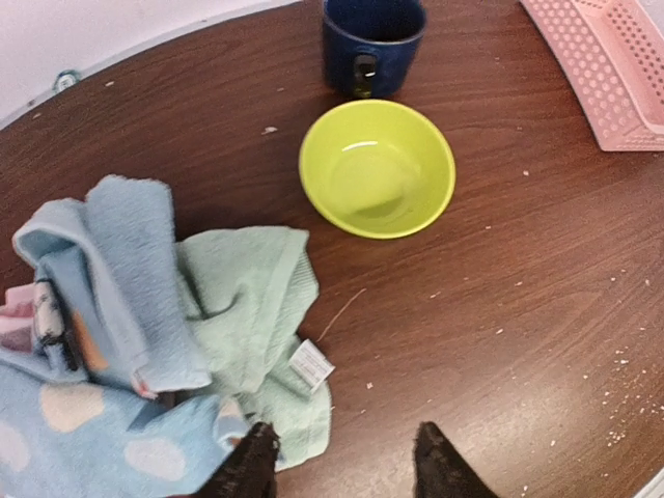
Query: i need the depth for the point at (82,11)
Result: Looks like 9.8 in.
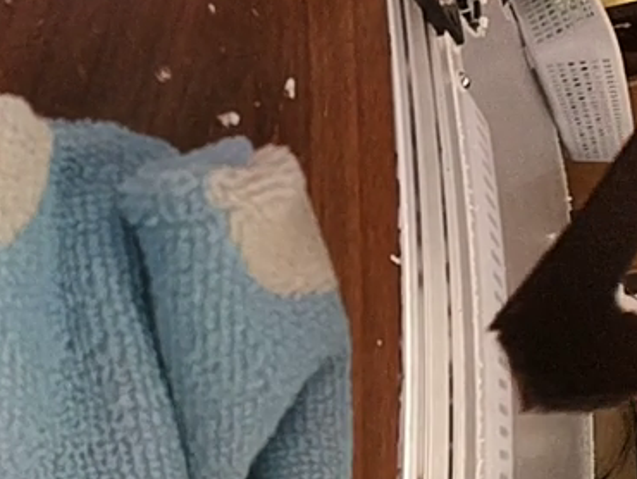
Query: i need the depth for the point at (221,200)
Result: Looks like 2.7 in.
